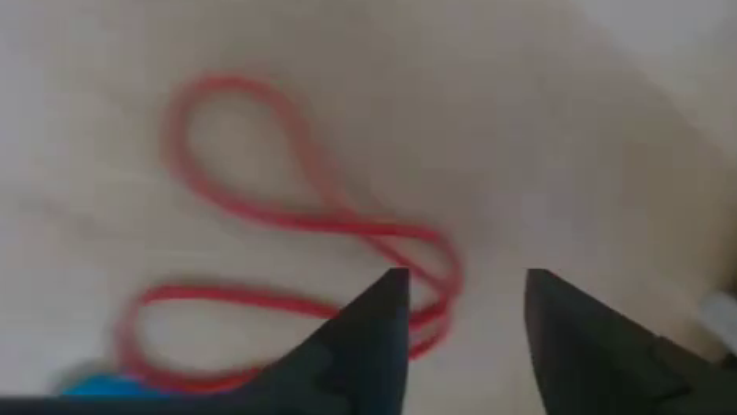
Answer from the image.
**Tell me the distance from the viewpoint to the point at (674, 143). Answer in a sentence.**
From the viewpoint of this photo, the point at (674, 143) is 11.6 cm away.

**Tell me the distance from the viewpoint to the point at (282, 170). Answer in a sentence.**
From the viewpoint of this photo, the point at (282, 170) is 11.0 cm away.

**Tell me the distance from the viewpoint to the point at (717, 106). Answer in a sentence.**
From the viewpoint of this photo, the point at (717, 106) is 11.3 cm away.

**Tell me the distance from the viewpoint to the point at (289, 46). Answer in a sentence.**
From the viewpoint of this photo, the point at (289, 46) is 10.1 cm away.

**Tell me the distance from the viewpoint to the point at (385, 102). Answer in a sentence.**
From the viewpoint of this photo, the point at (385, 102) is 10.6 cm away.

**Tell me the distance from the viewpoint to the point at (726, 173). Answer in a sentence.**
From the viewpoint of this photo, the point at (726, 173) is 12.0 cm away.

